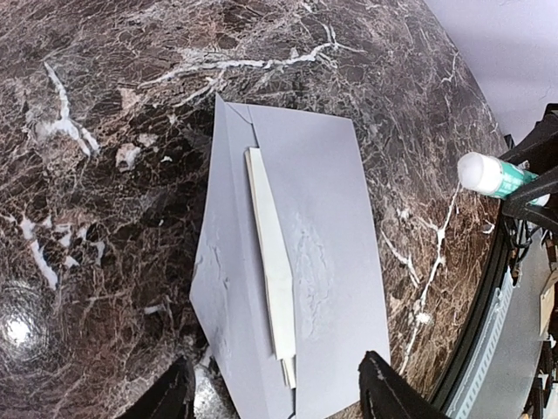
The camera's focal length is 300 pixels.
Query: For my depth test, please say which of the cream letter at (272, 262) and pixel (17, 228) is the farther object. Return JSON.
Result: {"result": "cream letter at (272, 262)"}
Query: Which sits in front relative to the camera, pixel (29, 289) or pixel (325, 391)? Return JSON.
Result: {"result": "pixel (29, 289)"}
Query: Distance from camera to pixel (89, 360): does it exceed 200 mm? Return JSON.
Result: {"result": false}
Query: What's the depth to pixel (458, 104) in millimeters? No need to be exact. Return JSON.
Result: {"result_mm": 374}
